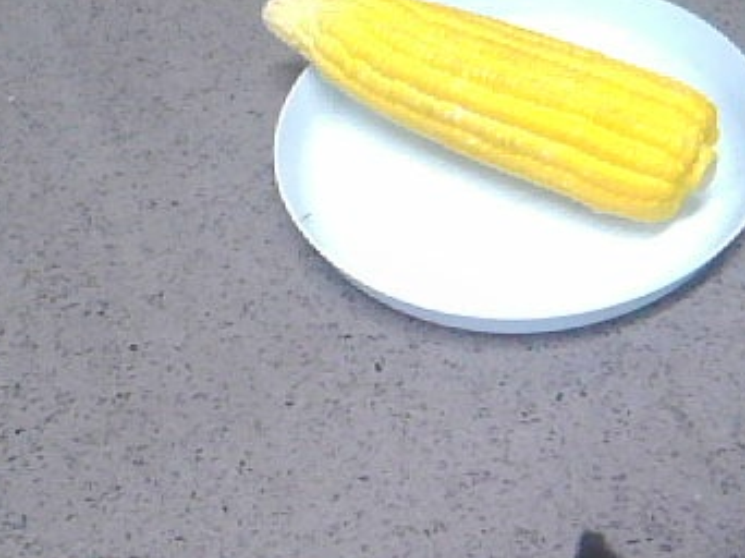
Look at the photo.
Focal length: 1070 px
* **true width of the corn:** 1.9in
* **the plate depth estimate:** 15.3in
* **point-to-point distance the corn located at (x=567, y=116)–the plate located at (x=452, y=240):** 2.3in
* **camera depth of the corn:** 14.4in
